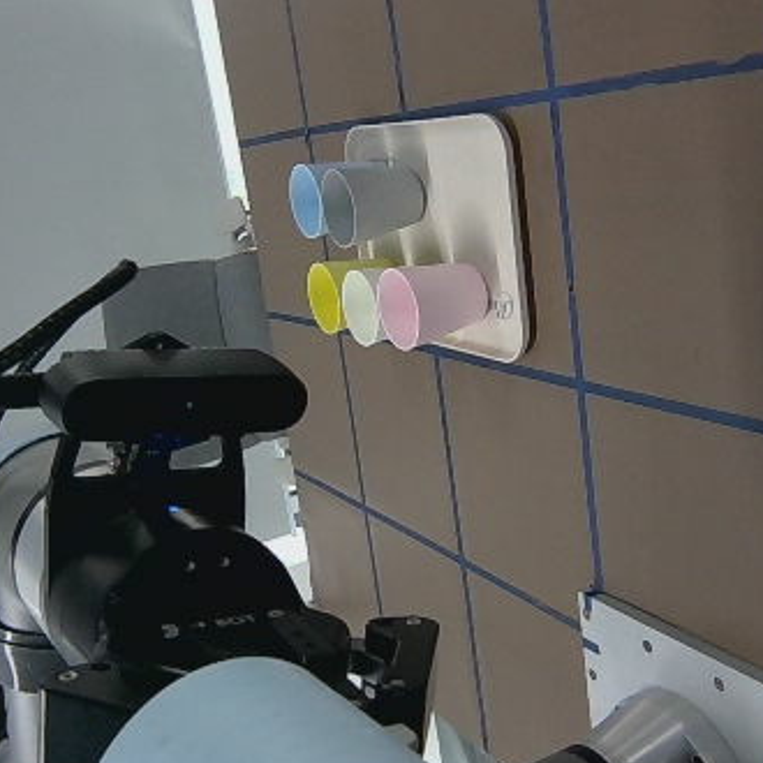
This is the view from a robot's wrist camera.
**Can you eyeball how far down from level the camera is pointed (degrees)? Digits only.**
25

